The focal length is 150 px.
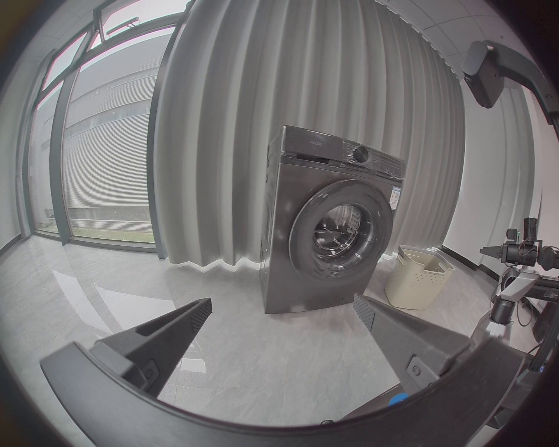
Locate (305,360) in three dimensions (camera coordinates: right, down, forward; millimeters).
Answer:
(113, 575, 489)

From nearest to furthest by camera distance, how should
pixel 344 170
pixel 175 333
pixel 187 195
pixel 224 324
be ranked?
pixel 175 333 → pixel 344 170 → pixel 224 324 → pixel 187 195

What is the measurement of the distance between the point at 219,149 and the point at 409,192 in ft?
5.38

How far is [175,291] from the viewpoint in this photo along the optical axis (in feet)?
2.44

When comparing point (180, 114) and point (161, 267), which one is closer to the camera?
point (180, 114)

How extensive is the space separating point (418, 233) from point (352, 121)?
141.6 cm

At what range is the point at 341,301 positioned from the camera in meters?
0.77

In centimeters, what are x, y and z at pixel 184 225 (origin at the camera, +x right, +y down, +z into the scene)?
(-62.0, 1.8, 89.7)

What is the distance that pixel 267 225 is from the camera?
0.67 m

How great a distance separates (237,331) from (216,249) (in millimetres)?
588

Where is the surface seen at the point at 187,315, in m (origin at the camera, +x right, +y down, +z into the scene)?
(-0.052, 0.053, 0.069)

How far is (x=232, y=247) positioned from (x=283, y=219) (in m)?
0.59

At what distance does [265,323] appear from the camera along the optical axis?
26.04 inches

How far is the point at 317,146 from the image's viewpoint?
454mm

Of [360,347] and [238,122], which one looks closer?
[360,347]

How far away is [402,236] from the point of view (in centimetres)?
132.2

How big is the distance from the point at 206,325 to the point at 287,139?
2.795 feet

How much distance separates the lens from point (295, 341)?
579 millimetres

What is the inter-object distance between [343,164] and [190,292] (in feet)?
3.32

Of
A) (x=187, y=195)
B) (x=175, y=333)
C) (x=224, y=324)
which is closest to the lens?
(x=175, y=333)

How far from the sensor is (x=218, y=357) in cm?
46.0

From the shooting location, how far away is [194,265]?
1010mm

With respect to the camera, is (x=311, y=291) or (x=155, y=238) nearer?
(x=311, y=291)
